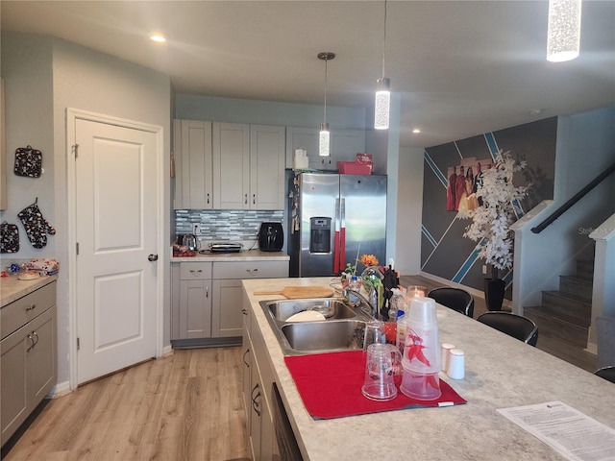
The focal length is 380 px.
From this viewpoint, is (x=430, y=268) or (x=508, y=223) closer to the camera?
(x=508, y=223)

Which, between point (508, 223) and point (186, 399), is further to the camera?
point (508, 223)

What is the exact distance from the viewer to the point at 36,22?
246 cm

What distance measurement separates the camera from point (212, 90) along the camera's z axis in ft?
12.9

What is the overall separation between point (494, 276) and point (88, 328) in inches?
183

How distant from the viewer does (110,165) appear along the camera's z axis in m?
3.02

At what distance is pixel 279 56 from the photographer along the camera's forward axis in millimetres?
2932

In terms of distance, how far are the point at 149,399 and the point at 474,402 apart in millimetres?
2458

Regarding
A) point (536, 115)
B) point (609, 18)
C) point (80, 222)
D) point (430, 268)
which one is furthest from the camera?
point (430, 268)

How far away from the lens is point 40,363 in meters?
2.47

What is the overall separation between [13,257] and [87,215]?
0.54 meters

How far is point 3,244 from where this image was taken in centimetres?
261

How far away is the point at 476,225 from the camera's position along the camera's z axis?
5246mm

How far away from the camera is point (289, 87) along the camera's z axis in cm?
375

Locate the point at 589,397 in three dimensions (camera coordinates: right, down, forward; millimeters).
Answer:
(836, 494, 1128)

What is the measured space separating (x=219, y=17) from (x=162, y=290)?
7.63 feet

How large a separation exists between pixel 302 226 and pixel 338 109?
1.61 m

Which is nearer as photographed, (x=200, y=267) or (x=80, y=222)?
(x=80, y=222)

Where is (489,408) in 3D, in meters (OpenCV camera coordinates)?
(0.51, 0.50, 1.06)

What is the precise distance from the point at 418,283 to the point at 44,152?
5969 millimetres

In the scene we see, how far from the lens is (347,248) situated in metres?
3.86

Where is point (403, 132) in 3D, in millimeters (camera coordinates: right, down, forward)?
(1484, -1529, 5902)

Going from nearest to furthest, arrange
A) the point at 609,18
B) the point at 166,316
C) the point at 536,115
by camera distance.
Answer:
the point at 609,18
the point at 166,316
the point at 536,115
